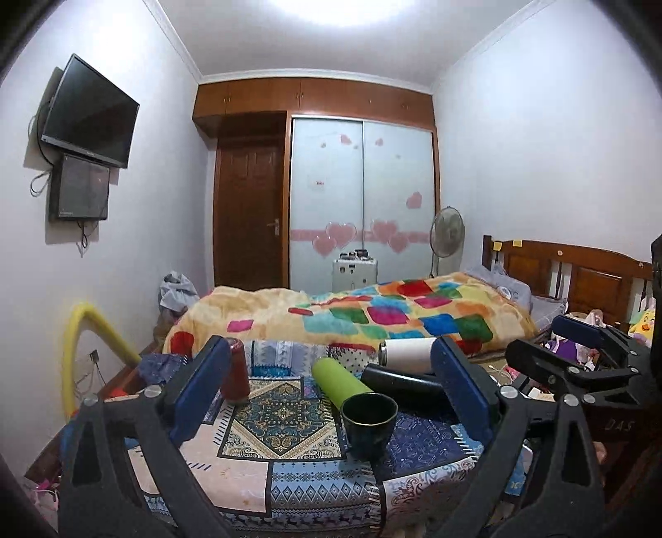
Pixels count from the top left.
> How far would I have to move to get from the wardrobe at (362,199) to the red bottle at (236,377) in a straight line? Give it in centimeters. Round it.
Roughly 215 centimeters in a straight line.
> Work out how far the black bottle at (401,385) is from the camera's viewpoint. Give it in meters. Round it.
Roughly 0.40 meters from the viewpoint.
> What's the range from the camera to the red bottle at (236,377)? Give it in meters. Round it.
I'd say 0.39 meters.
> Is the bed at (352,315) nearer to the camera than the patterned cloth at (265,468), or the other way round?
The patterned cloth is in front.
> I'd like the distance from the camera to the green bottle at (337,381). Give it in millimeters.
It's about 411 millimeters away.
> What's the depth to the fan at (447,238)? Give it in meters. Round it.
I'd estimate 1.91 meters.
